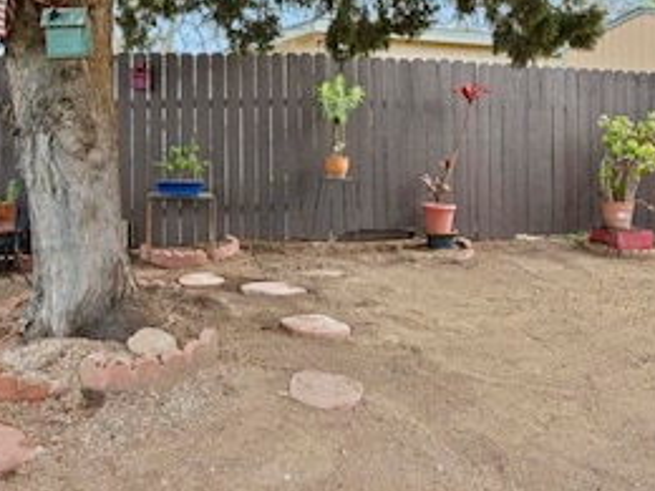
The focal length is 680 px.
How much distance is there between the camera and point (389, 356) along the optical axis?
3207 millimetres

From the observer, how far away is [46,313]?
2.94 m

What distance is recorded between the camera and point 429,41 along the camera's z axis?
10589mm

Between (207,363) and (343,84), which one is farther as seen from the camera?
(343,84)

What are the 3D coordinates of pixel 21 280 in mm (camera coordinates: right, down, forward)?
(-2151, 223, 4781)

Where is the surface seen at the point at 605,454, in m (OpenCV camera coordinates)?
(0.91, 0.67, 2.39)

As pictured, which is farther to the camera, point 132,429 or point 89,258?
point 89,258

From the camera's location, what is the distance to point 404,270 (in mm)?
5171

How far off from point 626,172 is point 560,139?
785mm

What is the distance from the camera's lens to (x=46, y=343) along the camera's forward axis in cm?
277

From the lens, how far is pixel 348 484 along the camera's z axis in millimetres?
2068

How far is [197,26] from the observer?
223 inches

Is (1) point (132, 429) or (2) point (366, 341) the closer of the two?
(1) point (132, 429)

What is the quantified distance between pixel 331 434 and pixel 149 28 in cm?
449

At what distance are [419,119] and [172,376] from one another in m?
4.39

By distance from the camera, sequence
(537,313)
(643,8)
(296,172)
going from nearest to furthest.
(537,313) → (296,172) → (643,8)

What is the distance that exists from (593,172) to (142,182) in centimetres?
441

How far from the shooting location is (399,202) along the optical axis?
6458mm

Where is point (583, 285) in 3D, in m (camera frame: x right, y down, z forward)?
(1.76, 0.25, 4.87)

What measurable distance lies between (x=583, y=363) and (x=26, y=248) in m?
4.03

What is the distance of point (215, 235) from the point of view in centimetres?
598

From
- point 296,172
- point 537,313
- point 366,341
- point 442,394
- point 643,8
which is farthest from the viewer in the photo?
point 643,8

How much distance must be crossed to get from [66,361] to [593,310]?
302 cm
